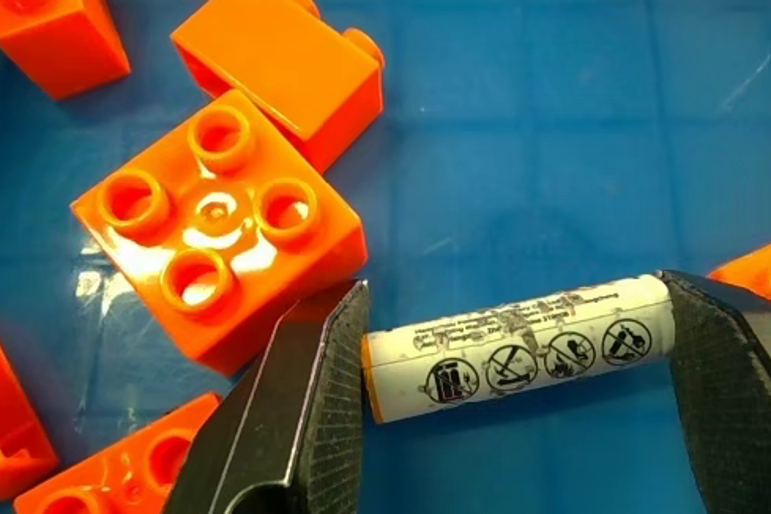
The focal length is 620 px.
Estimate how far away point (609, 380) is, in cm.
10.7
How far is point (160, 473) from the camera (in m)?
0.09
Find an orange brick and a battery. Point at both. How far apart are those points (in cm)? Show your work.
Orange brick: at (219, 223), depth: about 9.3 cm
Battery: at (475, 357), depth: about 9.7 cm
Difference in the image plane: about 4.4 cm
Depth difference = 9.7 - 9.3 = 0.4 cm
Total distance = sqrt(difference in the image plane^2 + depth difference^2) = sqrt(4.4^2 + 0.4^2) = 4.4 cm
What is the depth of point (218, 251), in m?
0.09
